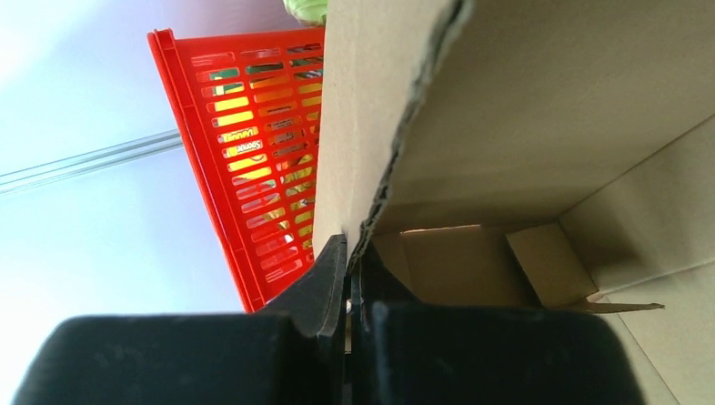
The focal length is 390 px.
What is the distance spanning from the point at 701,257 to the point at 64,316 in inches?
36.77

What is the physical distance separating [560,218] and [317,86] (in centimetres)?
28.4

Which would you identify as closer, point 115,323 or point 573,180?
point 115,323

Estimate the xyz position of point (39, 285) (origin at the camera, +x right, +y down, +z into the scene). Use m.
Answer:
(-0.622, 0.162, 0.743)

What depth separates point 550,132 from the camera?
18.1cm

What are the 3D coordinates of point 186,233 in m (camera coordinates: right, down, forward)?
(-0.364, 0.066, 0.818)

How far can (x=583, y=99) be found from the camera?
163mm

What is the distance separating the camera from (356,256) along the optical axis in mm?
110

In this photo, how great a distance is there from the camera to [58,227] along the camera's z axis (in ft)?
2.558

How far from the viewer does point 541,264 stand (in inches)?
10.51

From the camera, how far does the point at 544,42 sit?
5.12 inches

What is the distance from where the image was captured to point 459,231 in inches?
10.55

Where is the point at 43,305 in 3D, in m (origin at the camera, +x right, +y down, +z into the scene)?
(-0.607, 0.199, 0.734)

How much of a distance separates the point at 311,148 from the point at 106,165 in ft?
2.068

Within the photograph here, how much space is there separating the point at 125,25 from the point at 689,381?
2.395ft

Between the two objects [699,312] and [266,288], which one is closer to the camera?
[699,312]

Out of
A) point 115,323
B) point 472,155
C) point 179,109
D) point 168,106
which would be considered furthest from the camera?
point 168,106

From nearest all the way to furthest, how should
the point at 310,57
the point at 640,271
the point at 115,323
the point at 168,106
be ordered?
the point at 115,323 → the point at 640,271 → the point at 310,57 → the point at 168,106

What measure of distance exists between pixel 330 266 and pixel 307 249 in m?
0.338

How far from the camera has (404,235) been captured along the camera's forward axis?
25.7 centimetres

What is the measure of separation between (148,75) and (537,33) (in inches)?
28.15

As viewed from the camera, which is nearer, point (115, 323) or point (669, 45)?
point (115, 323)

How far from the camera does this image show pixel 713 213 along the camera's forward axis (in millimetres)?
198
